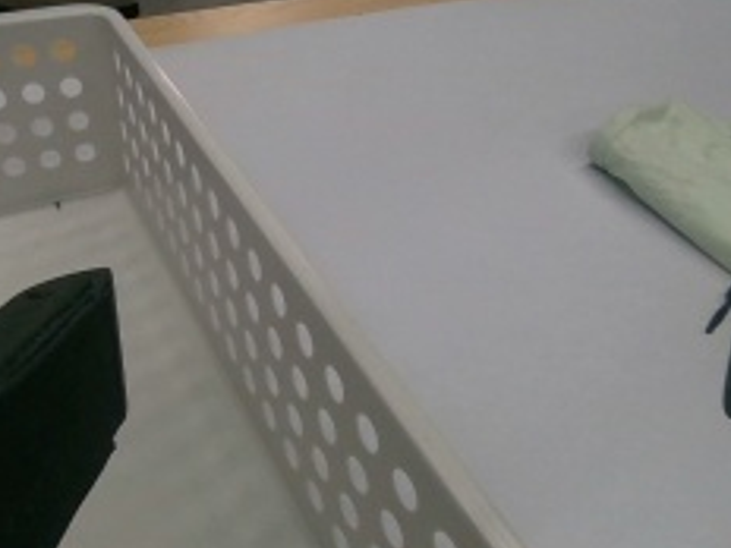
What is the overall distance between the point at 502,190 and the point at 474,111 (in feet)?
0.257

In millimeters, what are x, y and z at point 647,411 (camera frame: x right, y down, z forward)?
(101, 49, 248)

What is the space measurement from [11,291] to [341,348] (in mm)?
171

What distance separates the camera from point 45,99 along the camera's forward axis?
27.6cm

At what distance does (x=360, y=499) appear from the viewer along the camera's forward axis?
0.161 metres

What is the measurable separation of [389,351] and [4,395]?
198 mm

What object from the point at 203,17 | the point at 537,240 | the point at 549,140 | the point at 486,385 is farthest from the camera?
the point at 203,17

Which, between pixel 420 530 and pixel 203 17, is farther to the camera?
pixel 203 17

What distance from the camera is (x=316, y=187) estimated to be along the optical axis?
332 millimetres

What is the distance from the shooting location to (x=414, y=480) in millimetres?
137

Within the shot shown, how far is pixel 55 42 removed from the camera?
266mm

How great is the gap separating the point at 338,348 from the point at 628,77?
379 millimetres

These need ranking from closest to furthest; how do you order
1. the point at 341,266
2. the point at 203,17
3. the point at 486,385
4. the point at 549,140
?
the point at 486,385 → the point at 341,266 → the point at 549,140 → the point at 203,17

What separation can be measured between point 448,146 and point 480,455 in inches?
7.52

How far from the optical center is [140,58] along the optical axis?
241mm

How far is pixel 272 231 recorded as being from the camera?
0.577ft

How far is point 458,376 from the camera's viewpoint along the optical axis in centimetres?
25.3

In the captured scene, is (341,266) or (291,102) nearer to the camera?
(341,266)

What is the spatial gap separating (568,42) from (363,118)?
19.5 centimetres

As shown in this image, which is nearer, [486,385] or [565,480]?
[565,480]

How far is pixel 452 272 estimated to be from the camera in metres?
0.294

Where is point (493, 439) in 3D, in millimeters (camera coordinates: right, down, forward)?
(43, 56, 234)

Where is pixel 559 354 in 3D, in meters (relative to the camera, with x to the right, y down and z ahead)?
(0.074, 0.031, 0.265)
